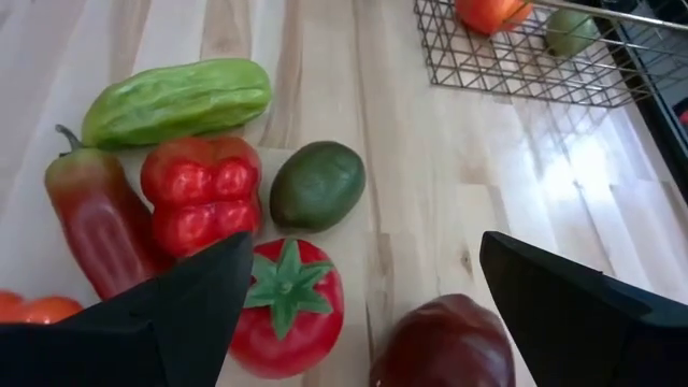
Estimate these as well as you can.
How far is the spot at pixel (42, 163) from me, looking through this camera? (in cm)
roughly 22.1 cm
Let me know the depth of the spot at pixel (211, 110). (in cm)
roughly 22.9 cm
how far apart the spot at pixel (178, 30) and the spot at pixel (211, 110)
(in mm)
roughly 117 mm
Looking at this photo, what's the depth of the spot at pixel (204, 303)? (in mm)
roughly 76 mm
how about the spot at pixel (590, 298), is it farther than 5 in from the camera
no
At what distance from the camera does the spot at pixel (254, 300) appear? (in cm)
roughly 15.5 cm
